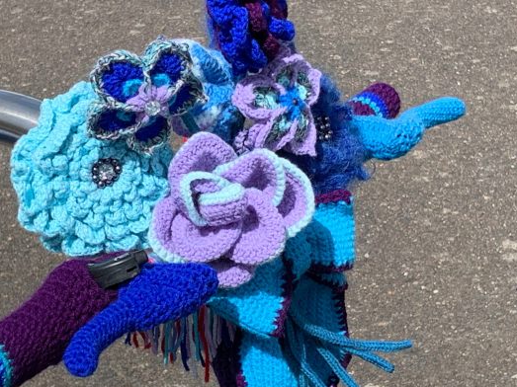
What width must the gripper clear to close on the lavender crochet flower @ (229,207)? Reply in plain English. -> Side to side, the width of the lavender crochet flower @ (229,207) is about 119 millimeters.
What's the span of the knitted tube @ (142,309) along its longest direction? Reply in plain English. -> In the real world, the longest dimension of the knitted tube @ (142,309) is about 118 millimeters.
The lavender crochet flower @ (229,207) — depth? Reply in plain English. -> The estimated depth of the lavender crochet flower @ (229,207) from the camera is 1013 millimeters.
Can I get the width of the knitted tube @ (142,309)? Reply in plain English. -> To grasp the knitted tube @ (142,309), the gripper must open about 35 millimeters.
